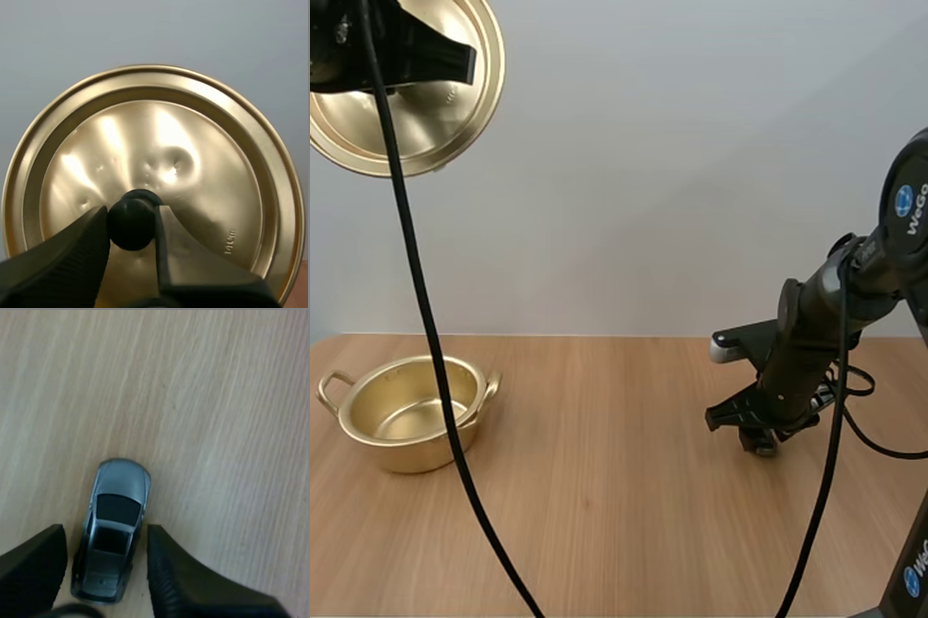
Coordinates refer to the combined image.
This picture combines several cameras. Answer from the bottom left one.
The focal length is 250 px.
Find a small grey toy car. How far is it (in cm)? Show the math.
Pixel: (114, 522)
Endpoints: (93, 602), (129, 460)
Span in pixels = √((129 - 93)² + (602 - 460)²) = 146 px
Real span ≈ 6.4 cm
Distance from the camera = focal length × real span / span in pixels = 250 × 6.4 / 146 = 11.0 cm
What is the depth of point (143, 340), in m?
0.131
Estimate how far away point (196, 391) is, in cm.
13.2
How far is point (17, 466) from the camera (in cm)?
12.5
